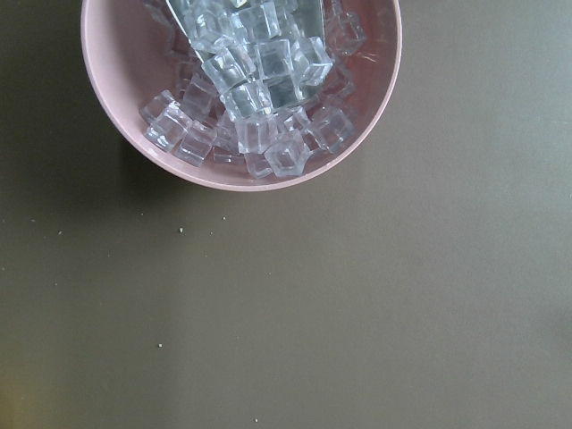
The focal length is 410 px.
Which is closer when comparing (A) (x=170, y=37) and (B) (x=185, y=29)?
(B) (x=185, y=29)

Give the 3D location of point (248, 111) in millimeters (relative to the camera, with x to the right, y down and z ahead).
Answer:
(-26, -68, 277)

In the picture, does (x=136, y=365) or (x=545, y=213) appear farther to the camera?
(x=545, y=213)

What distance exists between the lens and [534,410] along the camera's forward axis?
1.254 feet

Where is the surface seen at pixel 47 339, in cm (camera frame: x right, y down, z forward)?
(-20.0, 10.5, 34.4)

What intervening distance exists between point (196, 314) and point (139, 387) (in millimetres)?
78

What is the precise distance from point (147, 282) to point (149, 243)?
0.110 feet

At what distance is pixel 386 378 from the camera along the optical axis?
37.0 centimetres

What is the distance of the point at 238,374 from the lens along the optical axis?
358 mm

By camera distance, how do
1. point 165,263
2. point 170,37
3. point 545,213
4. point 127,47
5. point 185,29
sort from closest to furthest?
1. point 185,29
2. point 127,47
3. point 170,37
4. point 165,263
5. point 545,213

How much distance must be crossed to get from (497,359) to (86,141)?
0.410 meters

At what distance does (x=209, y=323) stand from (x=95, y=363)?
100 millimetres

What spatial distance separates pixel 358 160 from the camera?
0.363 m

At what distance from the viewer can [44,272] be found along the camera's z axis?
13.47 inches

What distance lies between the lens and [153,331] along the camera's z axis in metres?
0.351

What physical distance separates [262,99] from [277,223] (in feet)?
0.388

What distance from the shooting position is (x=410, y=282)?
1.212ft

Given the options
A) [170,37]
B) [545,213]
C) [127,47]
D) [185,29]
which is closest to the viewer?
[185,29]

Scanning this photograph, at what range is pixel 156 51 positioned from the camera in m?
0.318

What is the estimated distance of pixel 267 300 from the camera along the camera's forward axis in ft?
1.178

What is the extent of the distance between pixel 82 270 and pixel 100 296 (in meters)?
0.026

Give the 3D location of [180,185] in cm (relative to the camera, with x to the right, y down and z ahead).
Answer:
(-9.1, -2.4, 35.0)

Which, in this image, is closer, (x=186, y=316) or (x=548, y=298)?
(x=186, y=316)
